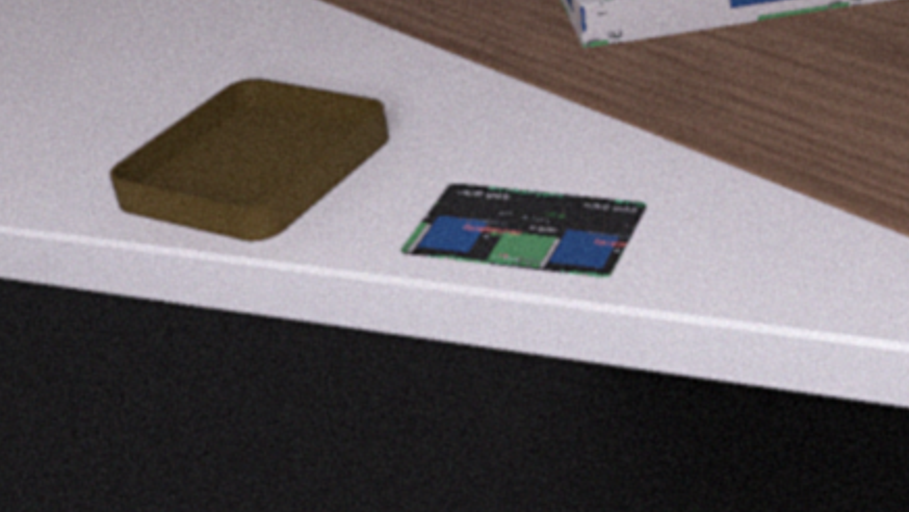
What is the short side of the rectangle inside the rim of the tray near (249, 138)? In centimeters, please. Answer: 8.0
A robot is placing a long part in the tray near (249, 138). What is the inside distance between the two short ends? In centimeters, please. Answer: 9.4
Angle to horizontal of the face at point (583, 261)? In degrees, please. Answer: 0
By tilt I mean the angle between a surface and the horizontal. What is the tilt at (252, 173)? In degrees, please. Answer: 0
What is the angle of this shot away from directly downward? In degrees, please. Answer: 57
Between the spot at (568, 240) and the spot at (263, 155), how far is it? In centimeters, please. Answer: 15.8
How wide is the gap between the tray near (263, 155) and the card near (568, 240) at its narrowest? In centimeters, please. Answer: 4.5
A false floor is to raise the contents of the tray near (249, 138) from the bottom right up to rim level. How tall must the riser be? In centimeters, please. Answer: 1.3
